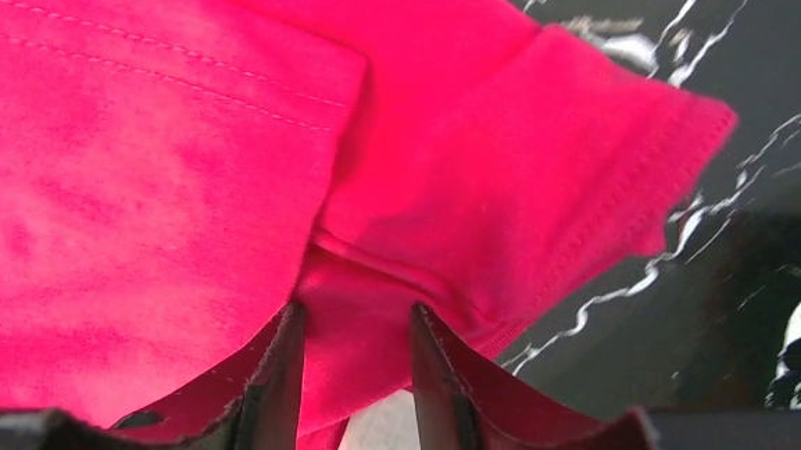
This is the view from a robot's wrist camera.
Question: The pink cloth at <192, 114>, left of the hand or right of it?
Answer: left

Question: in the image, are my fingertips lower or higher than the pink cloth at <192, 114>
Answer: lower

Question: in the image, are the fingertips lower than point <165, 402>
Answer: no

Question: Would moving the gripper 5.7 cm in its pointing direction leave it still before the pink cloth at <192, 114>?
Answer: no

